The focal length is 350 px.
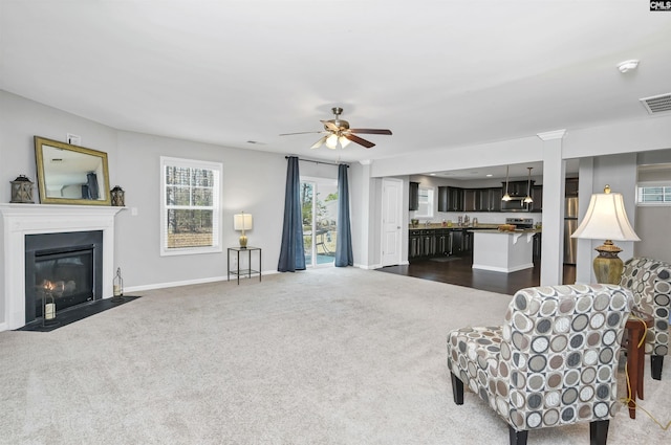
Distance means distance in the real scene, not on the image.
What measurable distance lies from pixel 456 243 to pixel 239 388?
9.22 meters

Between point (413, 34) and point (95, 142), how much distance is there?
178 inches

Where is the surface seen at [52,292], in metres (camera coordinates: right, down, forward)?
(-3.43, 0.85, 4.20)

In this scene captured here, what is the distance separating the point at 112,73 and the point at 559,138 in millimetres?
5423

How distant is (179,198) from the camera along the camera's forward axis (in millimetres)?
5855

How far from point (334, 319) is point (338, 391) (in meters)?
1.63

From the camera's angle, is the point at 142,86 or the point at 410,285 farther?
the point at 410,285

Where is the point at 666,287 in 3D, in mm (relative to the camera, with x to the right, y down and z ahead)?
(2515, 494, 2629)

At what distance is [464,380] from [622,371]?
1610 mm

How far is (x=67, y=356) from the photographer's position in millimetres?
2979

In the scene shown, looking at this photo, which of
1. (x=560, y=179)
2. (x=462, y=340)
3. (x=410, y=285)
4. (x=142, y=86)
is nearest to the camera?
(x=462, y=340)

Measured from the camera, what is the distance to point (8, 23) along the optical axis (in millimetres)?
2291

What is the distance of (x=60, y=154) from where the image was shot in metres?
4.17

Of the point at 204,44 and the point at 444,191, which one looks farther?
the point at 444,191

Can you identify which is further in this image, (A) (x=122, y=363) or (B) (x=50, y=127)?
(B) (x=50, y=127)

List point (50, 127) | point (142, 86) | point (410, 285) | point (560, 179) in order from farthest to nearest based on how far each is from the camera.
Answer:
point (410, 285) > point (560, 179) > point (50, 127) > point (142, 86)

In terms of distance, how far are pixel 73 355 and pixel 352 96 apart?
3.52m

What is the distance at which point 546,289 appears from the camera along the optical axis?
5.52 ft

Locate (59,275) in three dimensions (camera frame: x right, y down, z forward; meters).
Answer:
(-3.44, 0.67, 4.31)

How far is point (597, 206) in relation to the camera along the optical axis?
8.80 feet

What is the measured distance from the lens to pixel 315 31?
2.33 metres

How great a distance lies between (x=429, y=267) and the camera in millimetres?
8031

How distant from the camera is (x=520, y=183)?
391 inches
